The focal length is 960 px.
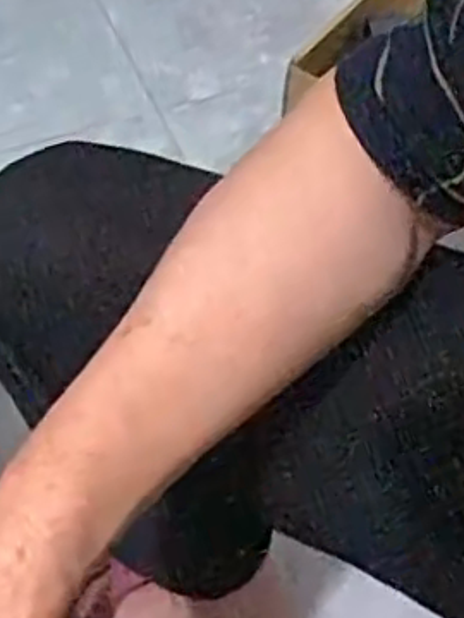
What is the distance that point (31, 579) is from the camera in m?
0.287

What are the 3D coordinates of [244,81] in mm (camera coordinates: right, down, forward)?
(14, -259, 1079)

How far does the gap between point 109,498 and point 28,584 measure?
0.037m

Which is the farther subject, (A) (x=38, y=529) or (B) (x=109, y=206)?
(B) (x=109, y=206)

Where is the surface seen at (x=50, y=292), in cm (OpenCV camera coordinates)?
(-8.4, -0.8, 44.2)

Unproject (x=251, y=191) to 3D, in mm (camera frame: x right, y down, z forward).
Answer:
(7, -45, 360)

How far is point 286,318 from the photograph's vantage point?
1.136 ft

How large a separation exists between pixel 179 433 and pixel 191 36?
87.9cm

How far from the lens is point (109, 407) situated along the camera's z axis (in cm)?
31.4

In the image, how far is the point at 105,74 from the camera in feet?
3.451

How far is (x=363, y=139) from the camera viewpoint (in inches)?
14.53

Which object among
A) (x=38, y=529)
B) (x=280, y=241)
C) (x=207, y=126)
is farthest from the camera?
(x=207, y=126)

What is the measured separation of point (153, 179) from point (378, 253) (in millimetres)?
123

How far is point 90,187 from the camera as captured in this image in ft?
1.420

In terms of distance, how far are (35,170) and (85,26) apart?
0.723 metres

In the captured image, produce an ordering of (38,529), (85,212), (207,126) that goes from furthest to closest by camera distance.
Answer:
1. (207,126)
2. (85,212)
3. (38,529)

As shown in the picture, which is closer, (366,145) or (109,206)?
(366,145)

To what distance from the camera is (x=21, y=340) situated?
0.442 metres

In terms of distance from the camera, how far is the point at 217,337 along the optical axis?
1.099 feet

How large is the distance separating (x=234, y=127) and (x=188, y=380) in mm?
739

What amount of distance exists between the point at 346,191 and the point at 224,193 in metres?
0.046

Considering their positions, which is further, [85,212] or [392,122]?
[85,212]

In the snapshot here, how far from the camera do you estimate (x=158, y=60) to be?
1084mm
